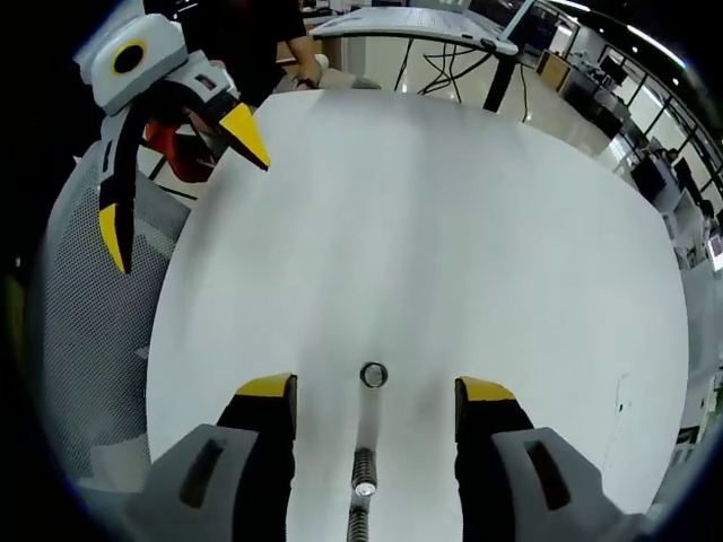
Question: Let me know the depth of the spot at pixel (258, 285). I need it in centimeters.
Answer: 19.7 centimeters

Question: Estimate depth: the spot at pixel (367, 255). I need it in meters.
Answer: 0.209 meters

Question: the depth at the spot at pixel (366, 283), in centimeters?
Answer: 20.0 centimeters

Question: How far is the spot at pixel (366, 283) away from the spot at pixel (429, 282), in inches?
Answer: 2.1 inches

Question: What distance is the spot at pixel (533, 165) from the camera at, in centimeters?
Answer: 27.1 centimeters

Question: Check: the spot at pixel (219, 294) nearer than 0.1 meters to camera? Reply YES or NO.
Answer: NO

